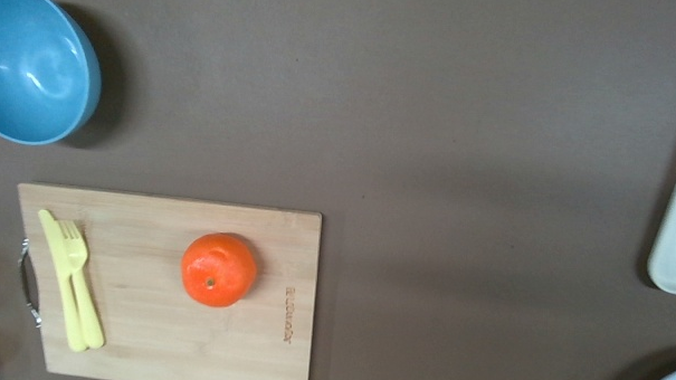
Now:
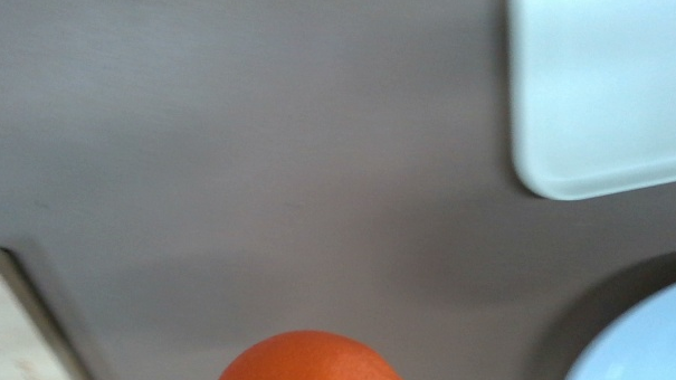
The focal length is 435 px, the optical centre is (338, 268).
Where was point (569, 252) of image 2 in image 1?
[651, 325]
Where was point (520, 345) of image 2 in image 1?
[601, 377]
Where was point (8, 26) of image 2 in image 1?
[414, 105]
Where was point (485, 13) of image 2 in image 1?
[657, 184]
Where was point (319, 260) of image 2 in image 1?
[508, 285]
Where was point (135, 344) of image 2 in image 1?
[364, 302]
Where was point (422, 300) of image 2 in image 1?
[556, 328]
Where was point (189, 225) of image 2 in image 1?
[445, 239]
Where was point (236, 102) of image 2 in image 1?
[510, 182]
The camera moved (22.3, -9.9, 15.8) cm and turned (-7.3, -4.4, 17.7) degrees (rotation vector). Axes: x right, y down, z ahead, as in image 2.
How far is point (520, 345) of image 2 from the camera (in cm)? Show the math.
In image 1: (601, 377)
Lens distortion: small
Corrected for the turn = (601, 377) rotated by (7.3, 4.4, -17.7) degrees = (658, 232)
Disparity in x = 658 − 520 = 138 px
Pixels from centre = 658 − 338 = 320 px
Depth = (focal length × move right − pixels from centre × move ahead) ÷ disparity = (435 × 22.3 − 320 × 15.8) ÷ 138 = (9700.5 − 5056) ÷ 138 = 4644.5 ÷ 138 = 33.7 cm
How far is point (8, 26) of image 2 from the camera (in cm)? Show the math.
In image 1: (414, 105)
Lens distortion: small
Corrected for the turn = (414, 105) rotated by (7.3, 4.4, -17.7) degrees = (388, 14)
Disparity in x = 388 − 8 = 380 px
Pixels from centre = 388 − 338 = 50 px
Depth = (focal length × move right − pixels from centre × move ahead) ÷ disparity = (435 × 22.3 − 50 × 15.8) ÷ 380 = (9700.5 − 790) ÷ 380 = 8910.5 ÷ 380 = 23.4 cm
